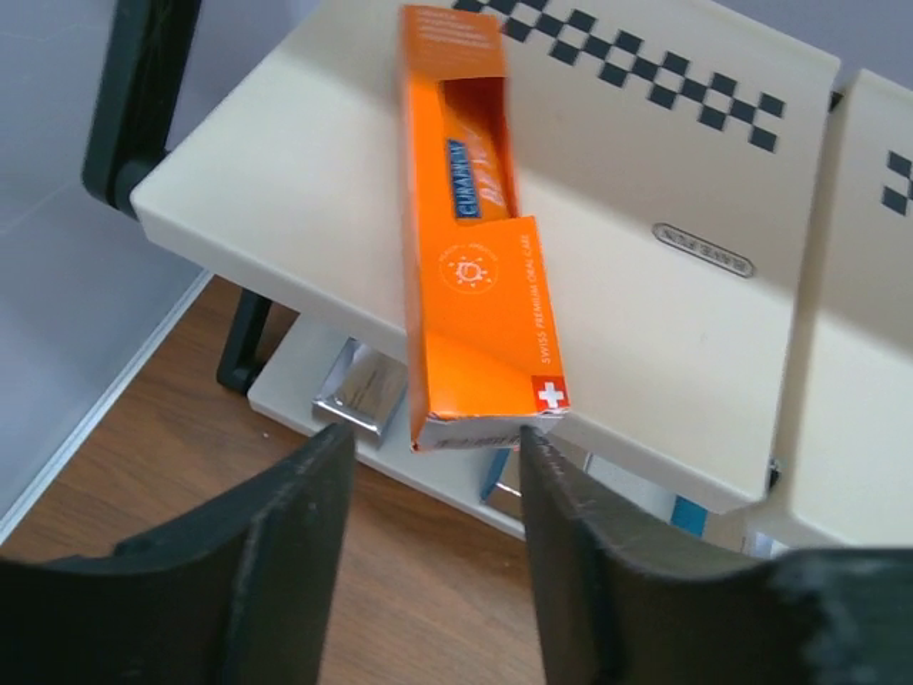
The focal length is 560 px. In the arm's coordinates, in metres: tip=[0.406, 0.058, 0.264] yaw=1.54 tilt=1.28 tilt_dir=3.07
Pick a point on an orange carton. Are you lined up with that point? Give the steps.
Orange carton: at (487, 377)
Where the gripper would land if lowered vertically: (434, 439)
Gap right in the image ≈ 0.013 m
Gap up in the image ≈ 0.014 m
Image right, in the arm's axes = (cos(yaw), sin(yaw)) = (cos(1.54), sin(1.54)) = (0.031, 1.000)
Image up, in the arm's axes = (-sin(yaw), cos(yaw)) = (-1.000, 0.031)
Move = gap right × image right + gap up × image up = 0.013 × (0.031, 1.000) + 0.014 × (-1.000, 0.031) = (-0.014, 0.013) m
Goal = tip + move = (0.406, 0.058) + (-0.014, 0.013) = (0.392, 0.071) m
Length of the move = √((-0.014)² + 0.013²) = 0.019 m
Lined up (within 0.02 m)? 0.019 < 0.02, so yes
